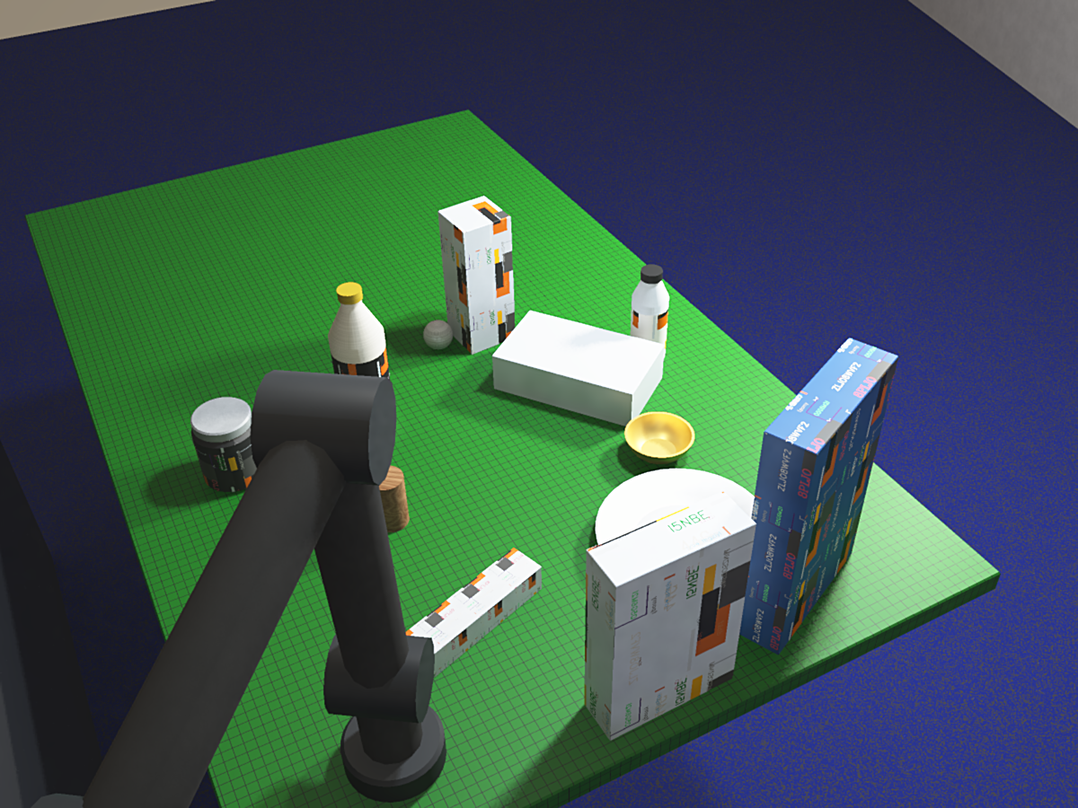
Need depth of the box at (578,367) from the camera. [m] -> About 1.46m.
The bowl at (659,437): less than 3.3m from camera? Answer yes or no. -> Yes.
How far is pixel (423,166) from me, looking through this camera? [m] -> About 2.04m.
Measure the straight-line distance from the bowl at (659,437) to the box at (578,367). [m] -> About 0.14m.
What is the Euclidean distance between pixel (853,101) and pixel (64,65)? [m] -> About 3.18m.
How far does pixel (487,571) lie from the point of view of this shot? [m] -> About 1.21m.
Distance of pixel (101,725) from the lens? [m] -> About 2.04m.
